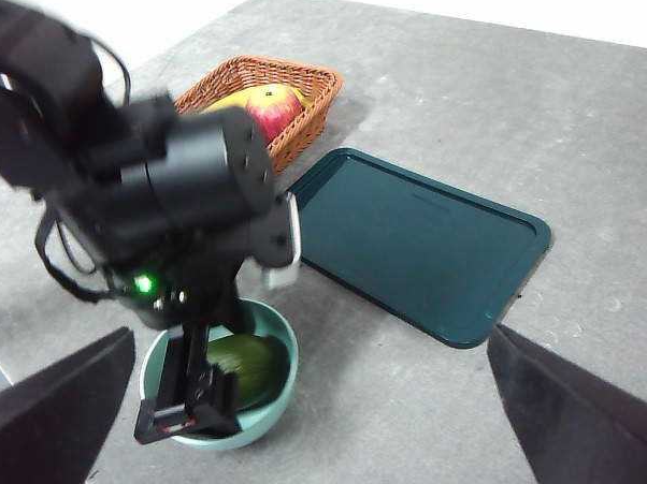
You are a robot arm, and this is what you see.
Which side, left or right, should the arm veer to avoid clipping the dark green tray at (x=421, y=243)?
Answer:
left
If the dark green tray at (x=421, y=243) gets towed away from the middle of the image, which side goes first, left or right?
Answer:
right
